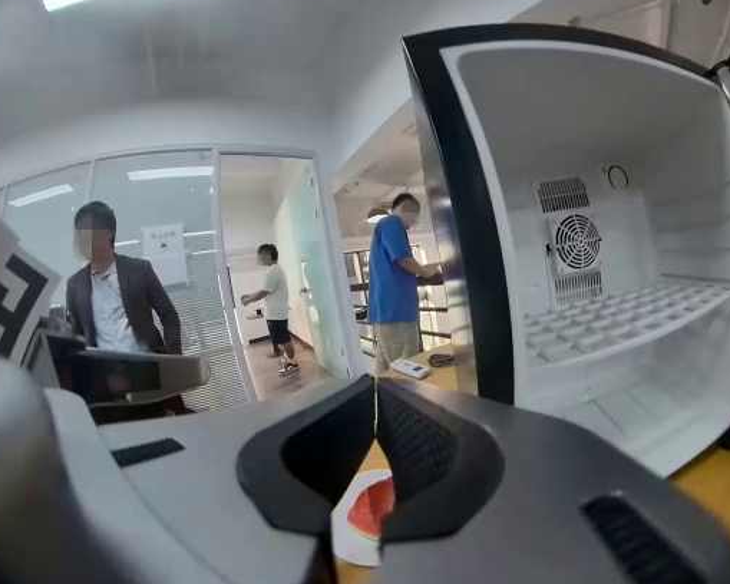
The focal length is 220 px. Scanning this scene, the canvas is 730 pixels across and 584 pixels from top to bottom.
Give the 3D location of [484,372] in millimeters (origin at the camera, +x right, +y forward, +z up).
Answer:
(67, 111, -47)

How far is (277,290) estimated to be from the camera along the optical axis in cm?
255.2

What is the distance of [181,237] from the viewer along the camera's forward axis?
1330 millimetres

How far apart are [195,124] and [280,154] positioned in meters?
0.814

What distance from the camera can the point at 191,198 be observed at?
1355mm

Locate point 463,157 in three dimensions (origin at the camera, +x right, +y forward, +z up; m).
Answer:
(0.053, 0.097, 0.072)

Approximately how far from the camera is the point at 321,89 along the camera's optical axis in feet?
6.086

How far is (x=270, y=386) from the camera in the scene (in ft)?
7.386

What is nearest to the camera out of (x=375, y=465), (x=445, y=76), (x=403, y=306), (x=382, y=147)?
(x=445, y=76)

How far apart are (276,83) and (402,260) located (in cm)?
229.2

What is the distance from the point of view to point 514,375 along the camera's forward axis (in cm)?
10.5

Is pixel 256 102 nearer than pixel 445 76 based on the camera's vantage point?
No

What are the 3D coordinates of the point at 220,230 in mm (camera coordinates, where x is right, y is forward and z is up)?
(-1145, 1491, 466)

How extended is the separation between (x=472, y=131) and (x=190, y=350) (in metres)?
1.956

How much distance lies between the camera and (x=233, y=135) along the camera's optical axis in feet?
4.782

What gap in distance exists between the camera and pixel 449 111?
9.4cm

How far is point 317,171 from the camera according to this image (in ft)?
6.251

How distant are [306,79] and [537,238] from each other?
2871 mm

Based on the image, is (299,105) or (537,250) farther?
(299,105)

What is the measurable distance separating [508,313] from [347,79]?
8.256ft

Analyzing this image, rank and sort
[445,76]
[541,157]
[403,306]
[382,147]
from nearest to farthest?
1. [445,76]
2. [541,157]
3. [403,306]
4. [382,147]

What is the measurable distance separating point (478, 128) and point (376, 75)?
1.985 meters

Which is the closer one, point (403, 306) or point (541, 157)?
point (541, 157)
